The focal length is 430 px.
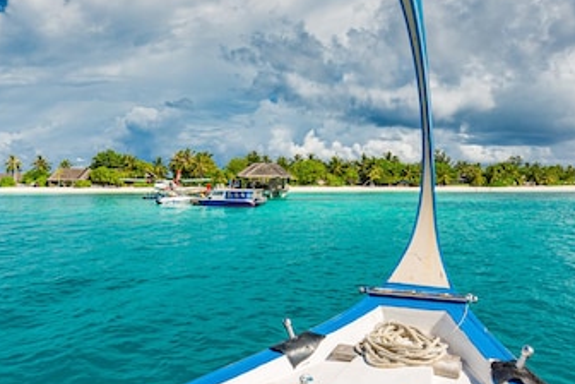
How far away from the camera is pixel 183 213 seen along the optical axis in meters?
52.7

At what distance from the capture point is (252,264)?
21175 millimetres

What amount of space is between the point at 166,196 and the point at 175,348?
5948 cm

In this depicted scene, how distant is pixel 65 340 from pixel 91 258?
42.6 feet

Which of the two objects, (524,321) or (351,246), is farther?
(351,246)

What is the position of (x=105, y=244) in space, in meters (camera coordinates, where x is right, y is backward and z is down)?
(-12.09, -27.80, 3.49)

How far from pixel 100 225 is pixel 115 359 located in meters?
31.4

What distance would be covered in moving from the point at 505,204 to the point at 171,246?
56.7m

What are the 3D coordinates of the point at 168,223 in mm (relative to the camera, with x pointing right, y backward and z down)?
(-11515, -40626, 3103)

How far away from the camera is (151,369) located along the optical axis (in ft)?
30.3

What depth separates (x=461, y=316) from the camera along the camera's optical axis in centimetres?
761

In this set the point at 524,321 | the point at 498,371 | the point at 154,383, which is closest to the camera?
the point at 498,371

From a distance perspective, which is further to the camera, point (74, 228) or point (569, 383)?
point (74, 228)

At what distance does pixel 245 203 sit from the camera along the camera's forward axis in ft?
196

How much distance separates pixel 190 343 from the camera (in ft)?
35.2

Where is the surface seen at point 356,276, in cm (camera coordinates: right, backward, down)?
(290, -1855, 365)

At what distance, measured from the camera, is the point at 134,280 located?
1789cm

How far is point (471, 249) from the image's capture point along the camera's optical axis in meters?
26.1

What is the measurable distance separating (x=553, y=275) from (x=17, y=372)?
1982 centimetres

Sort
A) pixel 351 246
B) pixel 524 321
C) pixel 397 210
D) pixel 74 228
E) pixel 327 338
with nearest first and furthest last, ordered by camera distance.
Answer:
1. pixel 327 338
2. pixel 524 321
3. pixel 351 246
4. pixel 74 228
5. pixel 397 210

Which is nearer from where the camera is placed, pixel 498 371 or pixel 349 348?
pixel 498 371

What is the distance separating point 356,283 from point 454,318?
9.93 m

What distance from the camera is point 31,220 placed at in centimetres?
4137
